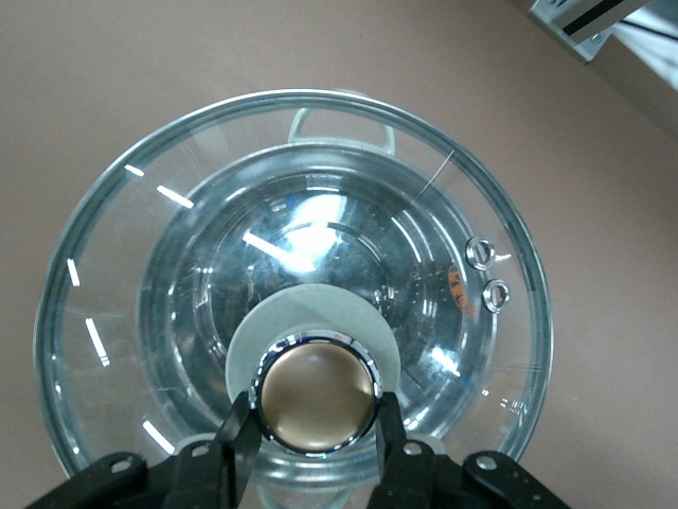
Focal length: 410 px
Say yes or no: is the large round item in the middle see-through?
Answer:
Yes, it is see-through
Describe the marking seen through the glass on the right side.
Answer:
It is a small orange mark with dark detail on it.
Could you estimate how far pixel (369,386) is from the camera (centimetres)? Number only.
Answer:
14.8
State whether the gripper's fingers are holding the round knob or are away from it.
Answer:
Holding the knob
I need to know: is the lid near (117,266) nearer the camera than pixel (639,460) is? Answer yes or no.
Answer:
Yes.
